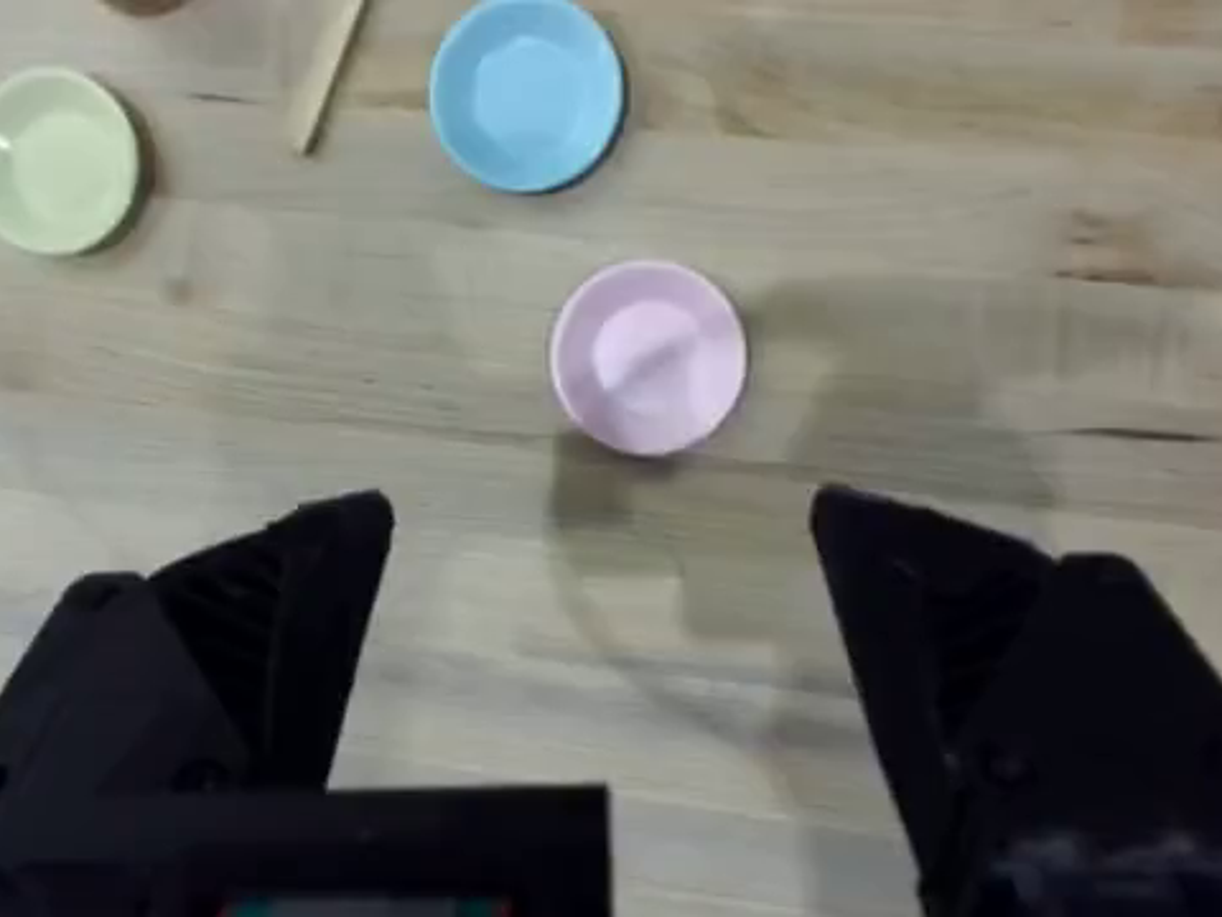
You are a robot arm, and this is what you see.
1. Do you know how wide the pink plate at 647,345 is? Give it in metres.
Looks like 0.08 metres.
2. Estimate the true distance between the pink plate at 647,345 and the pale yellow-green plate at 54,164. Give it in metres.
It's about 0.27 metres.
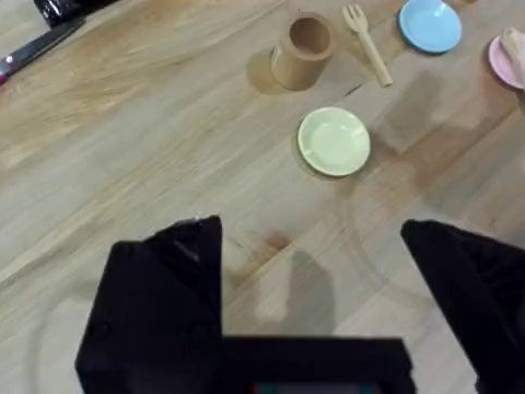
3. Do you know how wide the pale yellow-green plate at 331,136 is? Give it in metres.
Looks like 0.08 metres.
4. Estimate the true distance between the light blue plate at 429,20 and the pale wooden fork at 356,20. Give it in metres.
It's about 0.09 metres.
